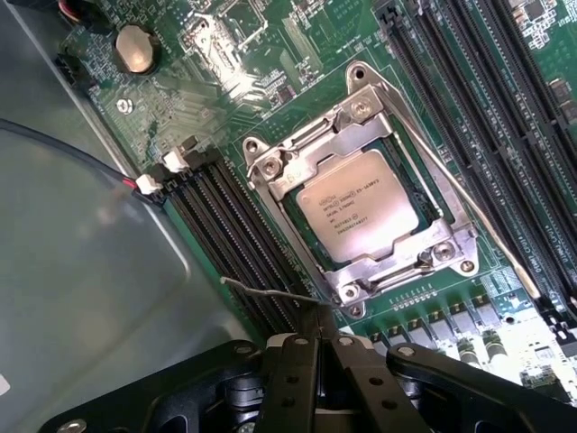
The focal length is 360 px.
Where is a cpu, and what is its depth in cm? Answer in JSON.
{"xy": [349, 210], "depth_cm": 15.4}
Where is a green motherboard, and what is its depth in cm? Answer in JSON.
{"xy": [225, 81], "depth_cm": 16.0}
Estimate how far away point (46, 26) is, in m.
0.176
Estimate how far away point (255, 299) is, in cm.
19.0
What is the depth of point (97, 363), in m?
0.128
